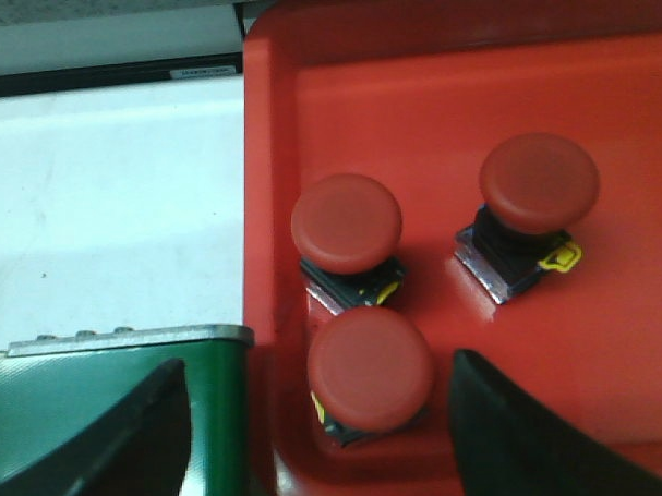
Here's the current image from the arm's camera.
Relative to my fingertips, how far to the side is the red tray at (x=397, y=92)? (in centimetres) Probably 4.1 centimetres to the right.
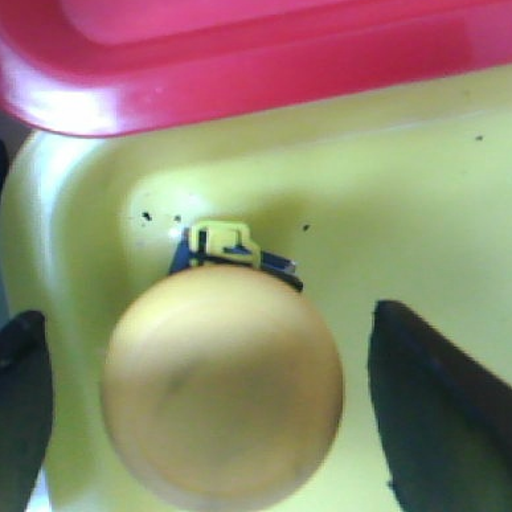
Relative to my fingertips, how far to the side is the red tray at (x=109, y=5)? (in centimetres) Probably 2.9 centimetres to the left.
